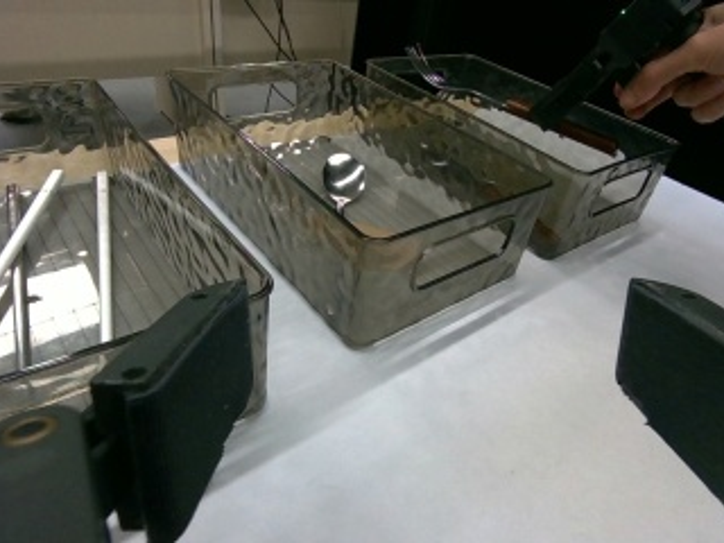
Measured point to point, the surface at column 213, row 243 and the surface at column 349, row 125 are 27.1 cm apart.
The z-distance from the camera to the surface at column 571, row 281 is 35.5 cm.
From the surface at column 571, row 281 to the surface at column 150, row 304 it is 28.4 cm.
